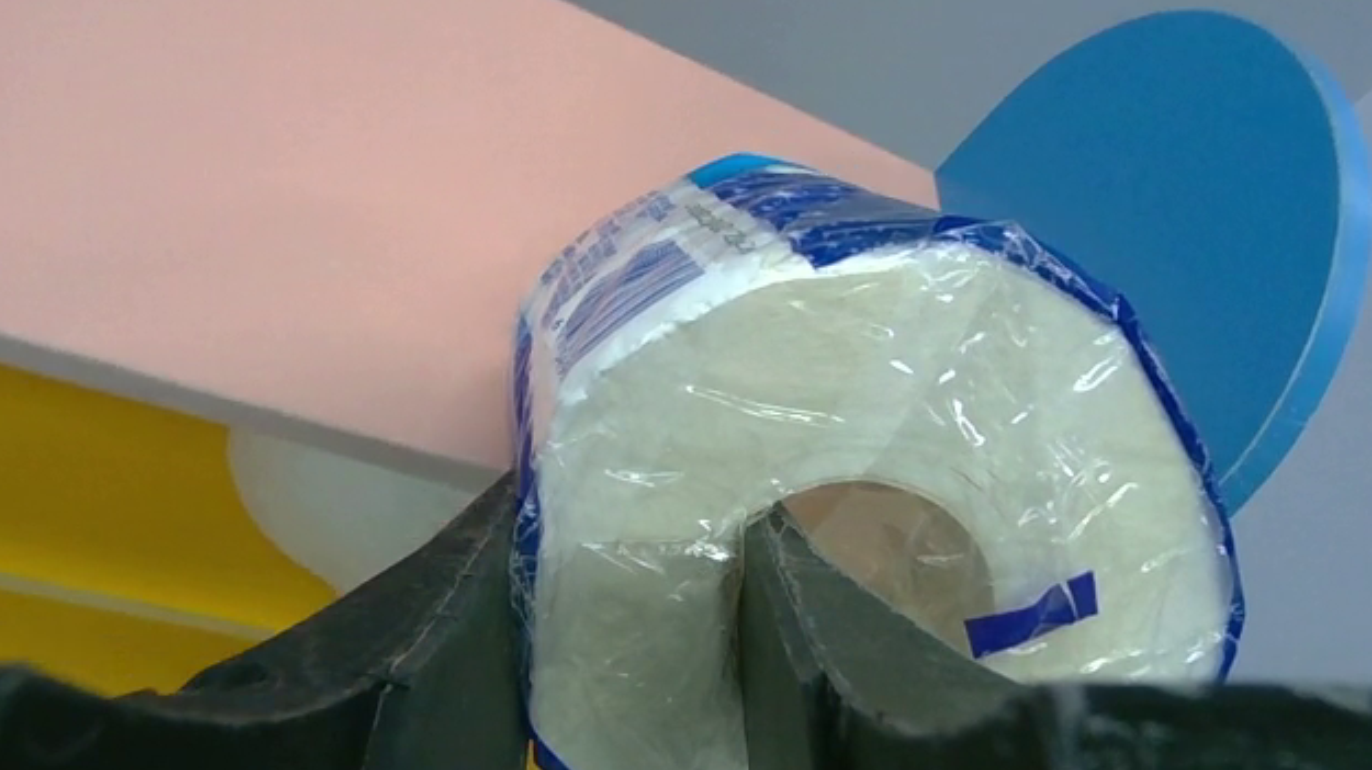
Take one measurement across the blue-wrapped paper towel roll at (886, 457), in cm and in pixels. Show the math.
Real span ≈ 8.5 cm
Edge pixels: (529, 634), (1139, 334)
Apparent span = sqrt((1139 - 529)^2 + (634 - 334)^2) = 680 px
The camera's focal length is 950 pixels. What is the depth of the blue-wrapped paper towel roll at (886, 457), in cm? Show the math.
Distance = focal length * real span / apparent span = 950 * 8.5 / 680 = 11.9 cm
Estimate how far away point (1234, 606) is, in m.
0.13
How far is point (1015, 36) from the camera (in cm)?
53.7
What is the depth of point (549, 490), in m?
0.11
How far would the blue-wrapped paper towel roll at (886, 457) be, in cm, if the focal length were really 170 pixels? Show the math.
Distance = focal length * real span / apparent span = 170 * 8.5 / 680 = 2.1 cm
